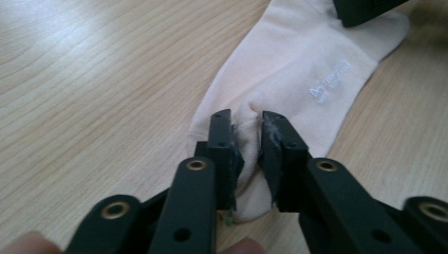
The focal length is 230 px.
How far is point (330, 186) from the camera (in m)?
0.061
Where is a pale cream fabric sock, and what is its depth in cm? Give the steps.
Location: (297, 69)
Edges: (229, 57), (338, 130)
Apparent size = √((338 - 229)² + (130 - 57)²) = 131 px
True size ≈ 6.7 cm
Distance from the camera = focal length × true size / apparent size = 230 × 6.7 / 131 = 11.8 cm
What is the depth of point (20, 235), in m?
0.085
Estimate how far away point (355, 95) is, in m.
0.133
